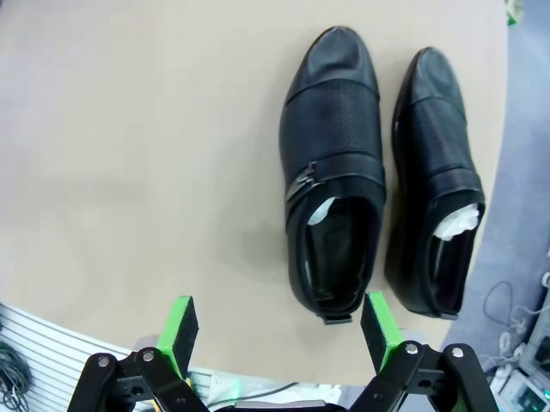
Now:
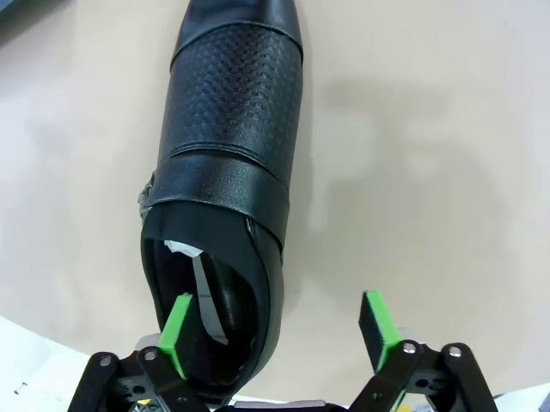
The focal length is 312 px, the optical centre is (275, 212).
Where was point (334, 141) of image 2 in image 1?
[71, 144]
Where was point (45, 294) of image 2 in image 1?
out of view
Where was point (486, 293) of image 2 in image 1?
[156, 262]
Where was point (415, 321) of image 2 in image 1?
[109, 270]
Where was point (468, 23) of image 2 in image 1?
[159, 76]
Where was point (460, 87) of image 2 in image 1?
[140, 118]
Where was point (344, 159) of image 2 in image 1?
[73, 155]
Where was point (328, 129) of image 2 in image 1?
[69, 137]
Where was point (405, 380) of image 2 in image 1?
on the gripper
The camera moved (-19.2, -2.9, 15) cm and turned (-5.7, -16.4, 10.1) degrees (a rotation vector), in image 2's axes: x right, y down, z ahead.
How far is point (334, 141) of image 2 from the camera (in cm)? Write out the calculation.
Match in image 1: (71, 144)
Lens distortion: too large to triangulate
Depth ≈ 19.5 cm
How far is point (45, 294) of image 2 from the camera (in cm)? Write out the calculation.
Match in image 1: out of view, so can't triangulate
Depth ≈ 30.4 cm
